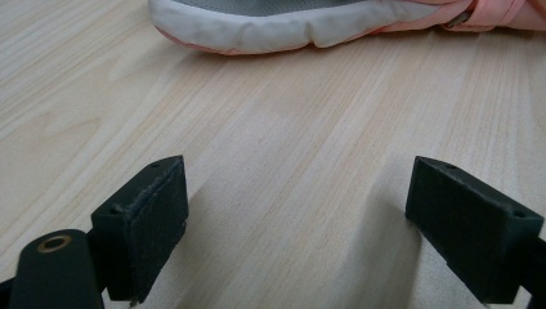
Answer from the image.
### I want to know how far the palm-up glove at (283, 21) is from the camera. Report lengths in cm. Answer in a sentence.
Looking through the camera, the palm-up glove at (283, 21) is about 12.5 cm away.

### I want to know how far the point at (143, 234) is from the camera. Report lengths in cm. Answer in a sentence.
Looking through the camera, the point at (143, 234) is about 6.4 cm away.

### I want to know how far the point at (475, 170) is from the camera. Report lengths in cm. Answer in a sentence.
Looking through the camera, the point at (475, 170) is about 11.0 cm away.

